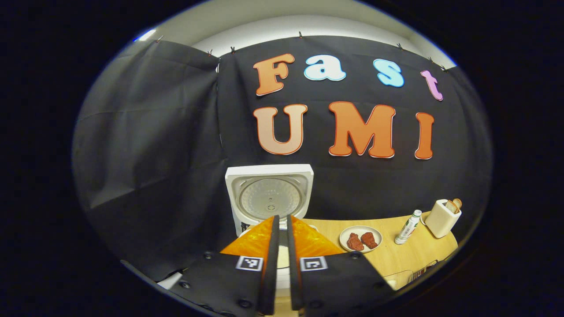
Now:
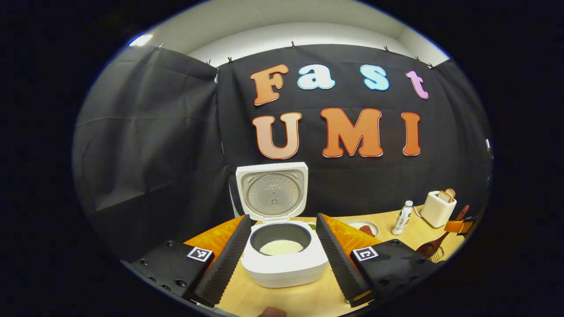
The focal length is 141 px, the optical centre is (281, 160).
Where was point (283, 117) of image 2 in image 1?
[286, 109]
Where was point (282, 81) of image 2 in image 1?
[287, 70]
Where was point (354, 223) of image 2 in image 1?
[357, 228]
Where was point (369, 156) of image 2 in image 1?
[379, 157]
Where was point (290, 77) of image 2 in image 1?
[296, 67]
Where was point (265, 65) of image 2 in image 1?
[270, 55]
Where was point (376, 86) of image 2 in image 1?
[391, 82]
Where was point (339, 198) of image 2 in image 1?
[342, 200]
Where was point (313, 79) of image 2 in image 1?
[322, 70]
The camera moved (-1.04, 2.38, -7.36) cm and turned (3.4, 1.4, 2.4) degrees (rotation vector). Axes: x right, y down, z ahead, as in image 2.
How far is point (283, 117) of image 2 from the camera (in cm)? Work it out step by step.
Same point in image 1: (286, 109)
Lens distortion: too large to triangulate
Depth ≈ 82.3 cm
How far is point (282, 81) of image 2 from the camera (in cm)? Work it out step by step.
Same point in image 1: (287, 70)
Lens distortion: too large to triangulate
Depth ≈ 78.9 cm
